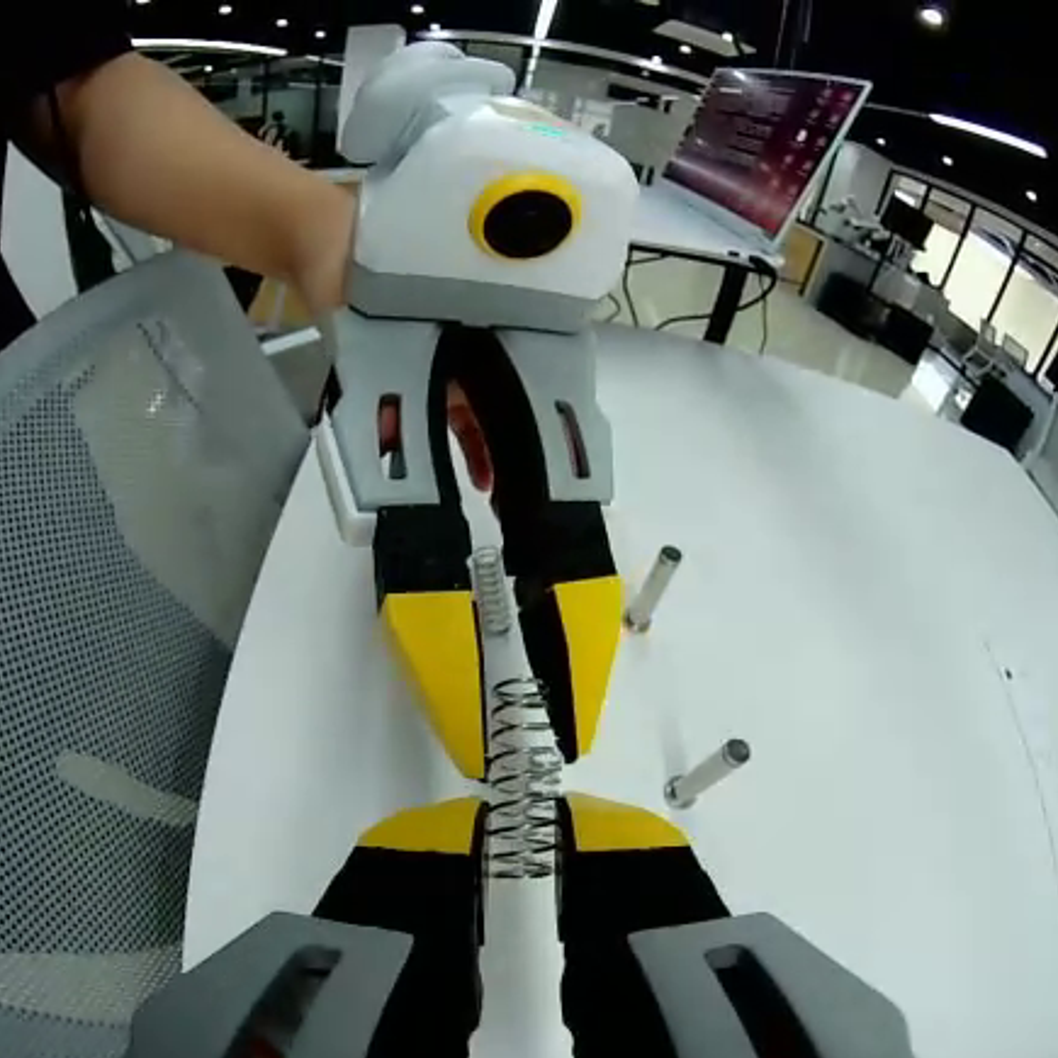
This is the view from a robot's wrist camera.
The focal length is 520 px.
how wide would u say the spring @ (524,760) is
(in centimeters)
1.9 cm.
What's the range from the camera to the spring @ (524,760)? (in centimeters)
12.5 cm.
